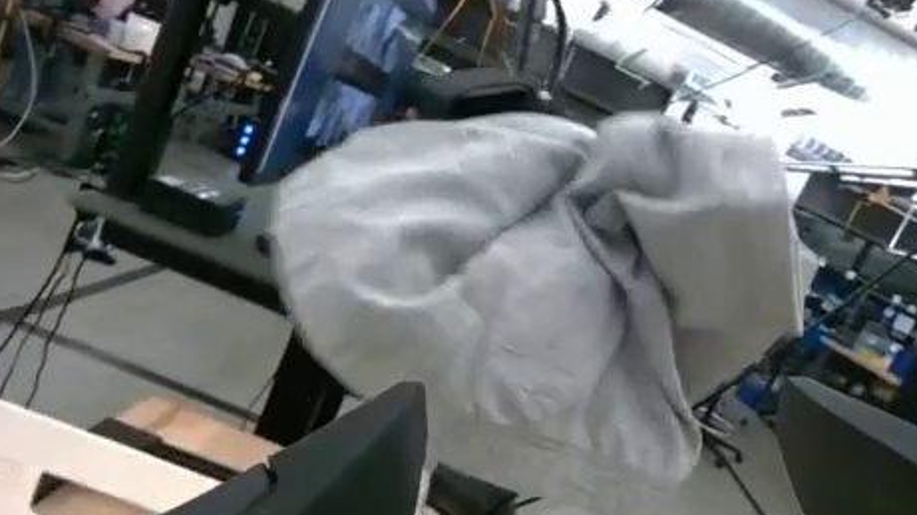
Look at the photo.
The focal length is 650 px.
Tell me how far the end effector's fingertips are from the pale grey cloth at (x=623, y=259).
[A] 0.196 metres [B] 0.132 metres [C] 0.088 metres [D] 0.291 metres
B
